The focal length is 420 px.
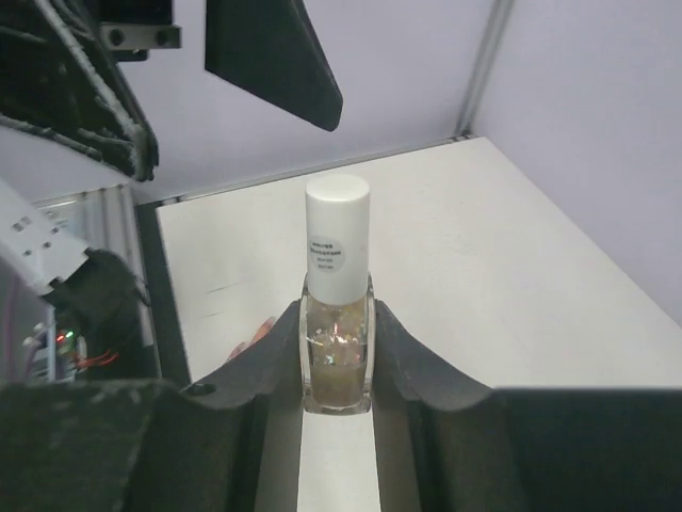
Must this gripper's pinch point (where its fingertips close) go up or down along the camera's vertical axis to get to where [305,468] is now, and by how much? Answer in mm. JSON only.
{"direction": "down", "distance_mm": 219}

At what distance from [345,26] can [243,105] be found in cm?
21.9

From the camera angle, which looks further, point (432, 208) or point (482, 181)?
point (482, 181)

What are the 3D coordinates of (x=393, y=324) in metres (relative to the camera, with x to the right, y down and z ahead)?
(0.015, 0.018, 0.118)

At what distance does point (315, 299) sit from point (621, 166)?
0.715 m

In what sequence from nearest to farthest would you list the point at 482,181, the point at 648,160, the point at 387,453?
1. the point at 387,453
2. the point at 648,160
3. the point at 482,181

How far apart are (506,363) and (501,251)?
0.693 feet

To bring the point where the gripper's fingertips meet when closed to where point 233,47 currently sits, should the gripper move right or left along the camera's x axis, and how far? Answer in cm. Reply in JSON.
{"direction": "left", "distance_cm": 4.3}

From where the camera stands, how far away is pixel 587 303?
64.4cm

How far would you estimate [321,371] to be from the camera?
113mm

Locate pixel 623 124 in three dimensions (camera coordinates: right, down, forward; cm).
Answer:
(42.8, -20.8, 62.6)

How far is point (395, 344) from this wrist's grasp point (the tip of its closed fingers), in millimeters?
50

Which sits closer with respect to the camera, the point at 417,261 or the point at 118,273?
the point at 118,273

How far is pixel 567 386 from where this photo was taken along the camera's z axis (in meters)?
0.555

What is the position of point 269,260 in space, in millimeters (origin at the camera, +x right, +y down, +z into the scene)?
(-116, -1, 661)

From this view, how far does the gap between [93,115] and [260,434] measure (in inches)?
3.46

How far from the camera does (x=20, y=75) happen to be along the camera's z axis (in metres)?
0.108

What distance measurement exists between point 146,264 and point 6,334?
7.70 inches

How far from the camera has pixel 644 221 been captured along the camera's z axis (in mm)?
637

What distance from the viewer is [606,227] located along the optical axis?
0.699m

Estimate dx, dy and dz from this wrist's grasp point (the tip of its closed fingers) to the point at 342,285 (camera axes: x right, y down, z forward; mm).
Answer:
(1, -12, -46)

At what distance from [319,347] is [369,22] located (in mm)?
735

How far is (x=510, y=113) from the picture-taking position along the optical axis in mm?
831

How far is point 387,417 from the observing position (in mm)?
84

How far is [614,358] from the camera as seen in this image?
0.586 m

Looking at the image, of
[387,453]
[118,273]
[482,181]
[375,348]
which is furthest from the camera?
[482,181]

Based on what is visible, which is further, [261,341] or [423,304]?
[423,304]
